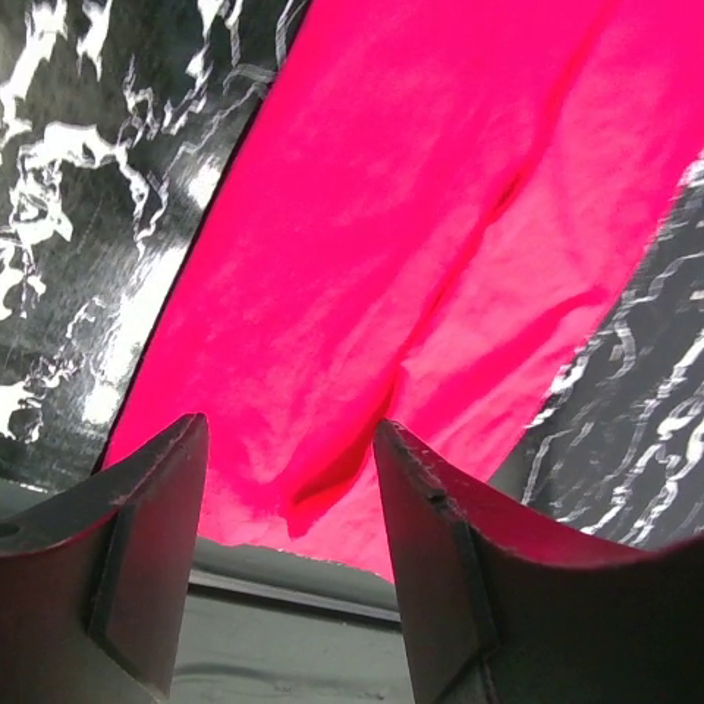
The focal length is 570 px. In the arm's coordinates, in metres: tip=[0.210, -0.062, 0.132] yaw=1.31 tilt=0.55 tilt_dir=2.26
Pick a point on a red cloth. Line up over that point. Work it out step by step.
Red cloth: pixel (445, 198)
Spot straight below the gripper: (203, 294)
Offset right in the image ≈ 0.117 m
Offset up in the image ≈ 0.036 m
Image right, in the arm's axes = (cos(yaw), sin(yaw)) = (cos(1.31), sin(1.31)) = (0.258, 0.966)
Image up, in the arm's axes = (-sin(yaw), cos(yaw)) = (-0.966, 0.258)
Move = offset right × image right + offset up × image up = 0.117 × (0.258, 0.966) + 0.036 × (-0.966, 0.258) = (-0.005, 0.122) m
New position = tip + move = (0.210, -0.062) + (-0.005, 0.122) = (0.205, 0.060) m
Length of the move = √((-0.005)² + 0.122²) = 0.122 m
Lined up before moving (within 0.02 m)? 0.122 ≥ 0.02, so no
